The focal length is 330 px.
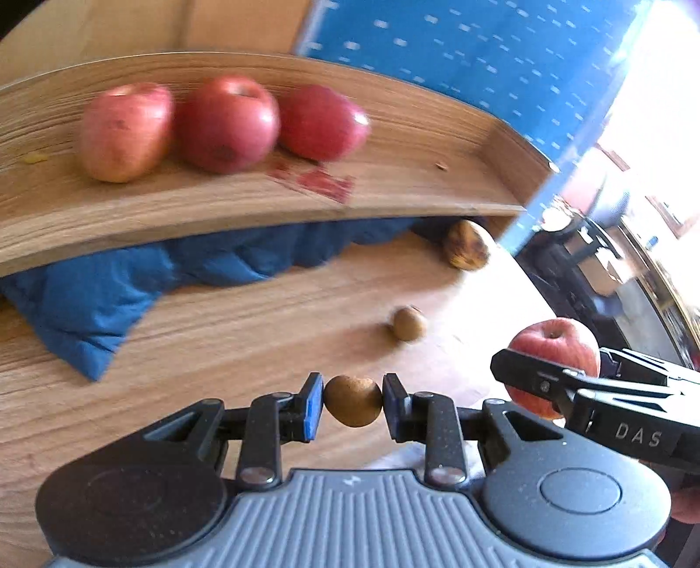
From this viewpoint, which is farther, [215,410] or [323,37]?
[323,37]

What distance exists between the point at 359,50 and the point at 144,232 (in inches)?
8.91

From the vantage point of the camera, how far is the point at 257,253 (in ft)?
0.740

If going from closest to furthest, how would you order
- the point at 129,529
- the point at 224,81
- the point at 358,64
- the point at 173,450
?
the point at 129,529 < the point at 173,450 < the point at 224,81 < the point at 358,64

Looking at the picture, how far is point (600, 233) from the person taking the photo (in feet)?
3.480

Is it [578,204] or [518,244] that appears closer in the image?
[518,244]

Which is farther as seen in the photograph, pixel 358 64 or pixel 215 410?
pixel 358 64

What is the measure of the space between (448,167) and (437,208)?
95 millimetres

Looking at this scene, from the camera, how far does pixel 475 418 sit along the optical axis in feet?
0.313

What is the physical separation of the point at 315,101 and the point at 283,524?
0.761 feet

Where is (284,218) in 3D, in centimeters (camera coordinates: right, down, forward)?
(-4.3, -5.4, 20.1)

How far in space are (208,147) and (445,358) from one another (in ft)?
0.775

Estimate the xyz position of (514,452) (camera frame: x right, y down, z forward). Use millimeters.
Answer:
(39, 35, 64)

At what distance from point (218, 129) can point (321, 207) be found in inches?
3.38

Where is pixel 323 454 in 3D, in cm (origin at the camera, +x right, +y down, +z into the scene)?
(-1.6, 9.2, 18.2)

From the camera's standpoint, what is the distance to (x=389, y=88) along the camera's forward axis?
0.839ft

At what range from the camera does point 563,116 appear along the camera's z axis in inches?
13.29

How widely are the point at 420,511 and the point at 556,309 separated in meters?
1.866

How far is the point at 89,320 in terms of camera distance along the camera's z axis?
14.5 cm

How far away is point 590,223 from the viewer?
1119 mm

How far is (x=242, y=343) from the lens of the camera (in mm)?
206

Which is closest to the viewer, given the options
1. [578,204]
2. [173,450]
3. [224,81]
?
[173,450]

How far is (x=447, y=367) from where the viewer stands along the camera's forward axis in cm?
25.7
